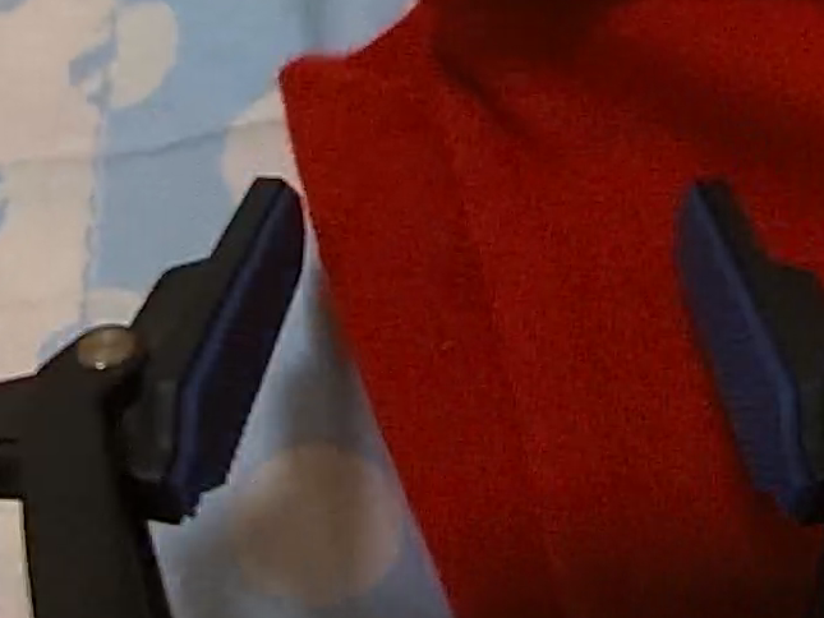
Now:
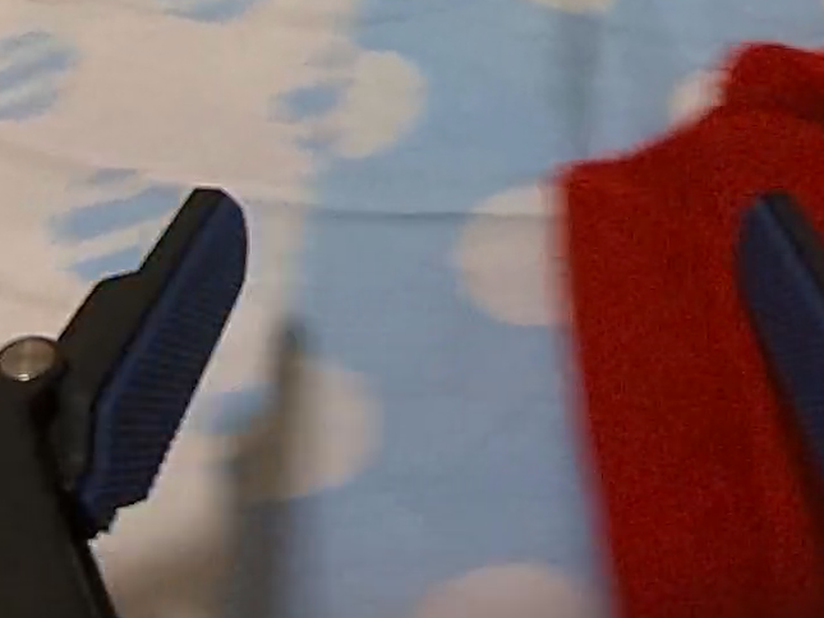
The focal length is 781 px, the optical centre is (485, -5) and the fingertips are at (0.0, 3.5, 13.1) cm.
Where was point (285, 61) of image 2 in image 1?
[67, 33]
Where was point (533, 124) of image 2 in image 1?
[274, 35]
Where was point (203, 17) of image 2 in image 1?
out of view
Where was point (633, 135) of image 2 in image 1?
[371, 26]
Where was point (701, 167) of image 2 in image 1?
[413, 41]
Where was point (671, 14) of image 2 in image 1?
out of view
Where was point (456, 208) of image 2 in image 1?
[217, 126]
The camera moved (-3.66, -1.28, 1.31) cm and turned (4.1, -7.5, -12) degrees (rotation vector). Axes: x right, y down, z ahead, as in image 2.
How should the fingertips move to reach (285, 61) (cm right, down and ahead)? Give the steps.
In image 1: (67, 33)
Lens distortion: too large to triangulate
Estimated depth ≈ 17.6 cm
Right of the camera = (x − centre x) × depth / focal length = (285 − 485) × 17.6 / 781 = -4.5 cm
Down from the camera = (y − centre y) × depth / focal length = (61 − (-5)) × 17.6 / 781 = 1.5 cm
From the fingertips = (right, down, depth) − fingertips = (-4.5, 1.5, 17.6) − (0.0, 3.5, 13.1) = (-4.5, -2.0, 4.5) cm
Between the fingers? no
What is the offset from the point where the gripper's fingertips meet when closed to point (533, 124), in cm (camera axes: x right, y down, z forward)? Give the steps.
In image 1: (274, 35)
Lens distortion: small
Without the rotation = (274, 35) rotated by (-4.1, 7.5, 12) degrees = (370, 56)
Parallax in x = 370 − 533 = -163 px
Pixels from centre = 370 − 485 = -115 px
Depth = (focal length × move right − pixels from centre × move ahead) / parallax = (781 × (-3.66) − (-115) × 1.31) / (-163) = (-2858.46 − (-150.65)) / (-163) = -2707.81 / (-163) = 16.6 cm
Right of the camera = (x − centre x) × depth / focal length = (533 − 485) × 16.6 / 781 = 1.0 cm
Down from the camera = (y − centre y) × depth / focal length = (124 − (-5)) × 16.6 / 781 = 2.7 cm
From the fingertips = (right, down, depth) − fingertips = (1.0, 2.7, 16.6) − (0.0, 3.5, 13.1) = (1.0, -0.8, 3.5) cm
Between the fingers? no
